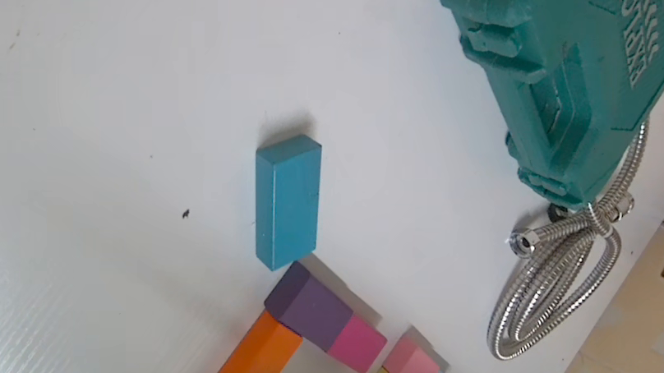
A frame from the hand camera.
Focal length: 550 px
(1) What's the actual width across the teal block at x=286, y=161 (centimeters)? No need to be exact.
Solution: 3 centimeters
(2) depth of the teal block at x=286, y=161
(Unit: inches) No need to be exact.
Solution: 10 inches
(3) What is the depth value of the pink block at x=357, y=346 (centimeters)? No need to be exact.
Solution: 35 centimeters
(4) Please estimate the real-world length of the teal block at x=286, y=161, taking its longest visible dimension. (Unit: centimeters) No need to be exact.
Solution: 6 centimeters
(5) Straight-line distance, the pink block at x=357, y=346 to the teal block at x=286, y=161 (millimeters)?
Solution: 159 millimeters
